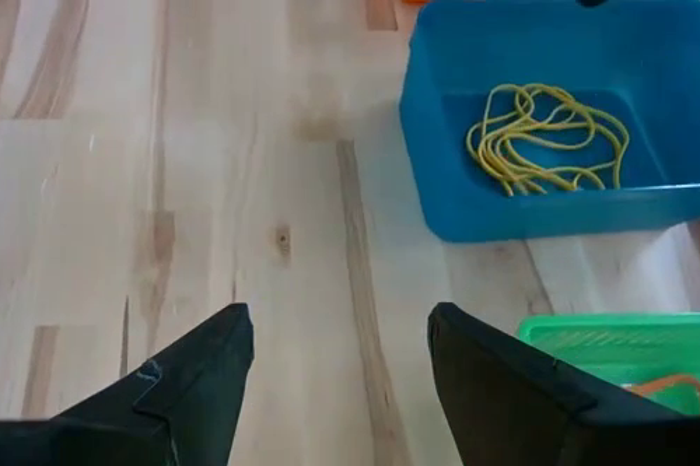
Question: Suppose a sheet of paper hides the photo's left half. Would most of the blue basket at pixel (647, 58) be hidden?
Answer: No.

Question: If the camera had to dodge the blue basket at pixel (647, 58), which way should it dodge, left or right?
Answer: Left.

